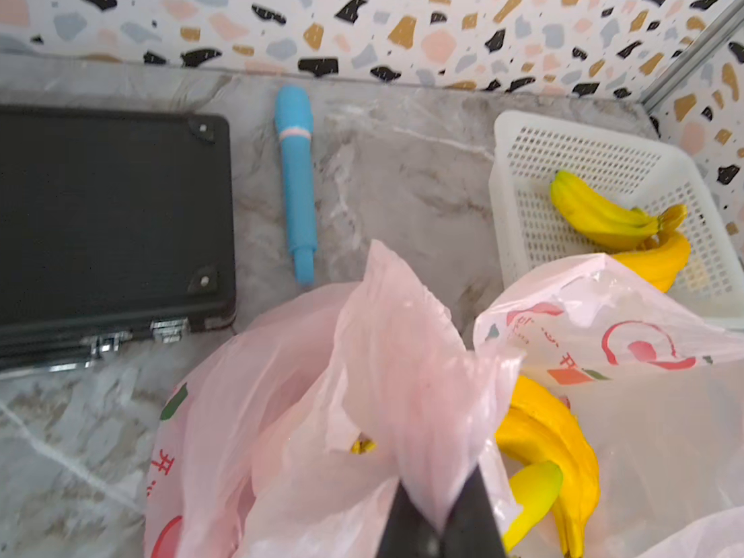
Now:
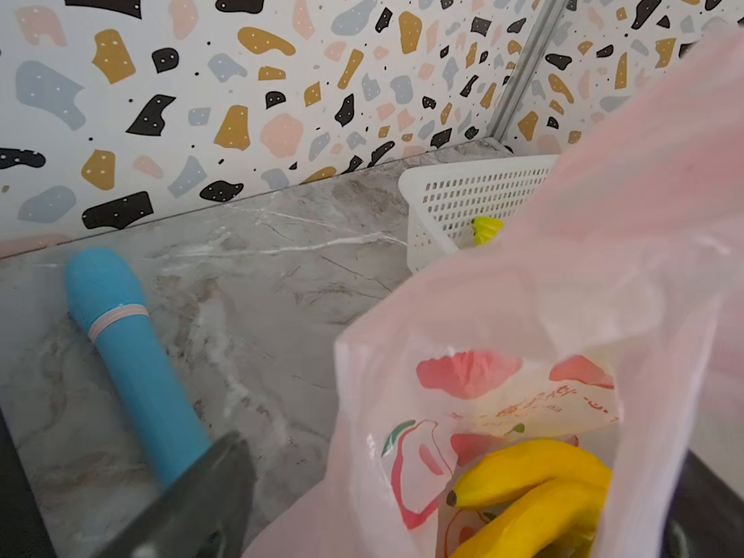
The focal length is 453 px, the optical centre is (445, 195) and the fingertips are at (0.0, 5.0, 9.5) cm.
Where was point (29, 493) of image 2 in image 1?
[231, 203]
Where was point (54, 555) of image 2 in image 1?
[233, 238]
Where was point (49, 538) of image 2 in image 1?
[233, 228]
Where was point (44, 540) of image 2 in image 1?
[231, 228]
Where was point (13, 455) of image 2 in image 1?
[229, 182]
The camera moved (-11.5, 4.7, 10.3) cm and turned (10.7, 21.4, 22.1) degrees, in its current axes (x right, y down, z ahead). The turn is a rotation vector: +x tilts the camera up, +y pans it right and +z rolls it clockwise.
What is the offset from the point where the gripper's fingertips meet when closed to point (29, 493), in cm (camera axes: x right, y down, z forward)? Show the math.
In image 1: (231, 203)
Lens distortion: small, but non-square pixels can throw off triangulation
Estimated depth ≈ 21.9 cm
Right of the camera ≈ -20.2 cm
Down from the camera ≈ 13.5 cm
From the fingertips = (right, down, depth) - fingertips = (-20.2, 13.5, 21.9) - (0.0, 5.0, 9.5) = (-20.2, 8.5, 12.4) cm
Between the fingers? no
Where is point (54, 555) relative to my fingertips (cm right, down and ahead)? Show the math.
In image 1: (233, 238)
Lens distortion: small, but non-square pixels can throw off triangulation
Estimated depth ≈ 20.7 cm
Right of the camera ≈ -18.0 cm
Down from the camera ≈ 15.4 cm
From the fingertips = (right, down, depth) - fingertips = (-18.0, 15.4, 20.7) - (0.0, 5.0, 9.5) = (-18.0, 10.4, 11.2) cm
Between the fingers? no
